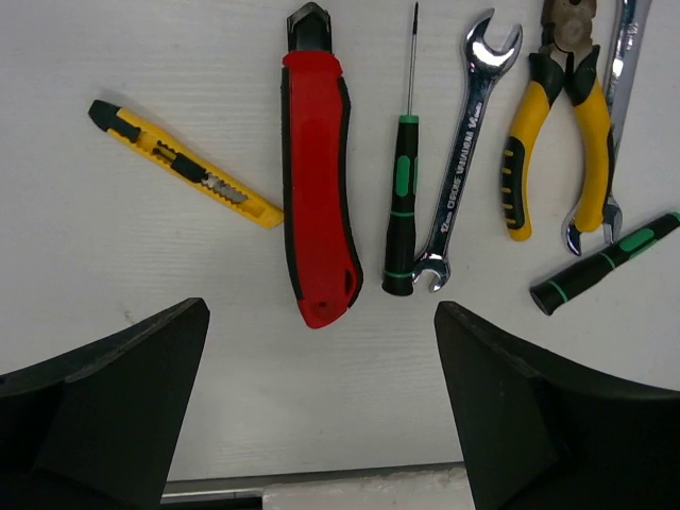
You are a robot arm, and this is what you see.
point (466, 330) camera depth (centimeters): 11.5
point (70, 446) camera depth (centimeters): 7.4
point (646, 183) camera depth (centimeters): 24.0
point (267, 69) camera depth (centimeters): 19.3
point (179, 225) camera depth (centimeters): 22.0
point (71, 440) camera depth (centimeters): 7.4
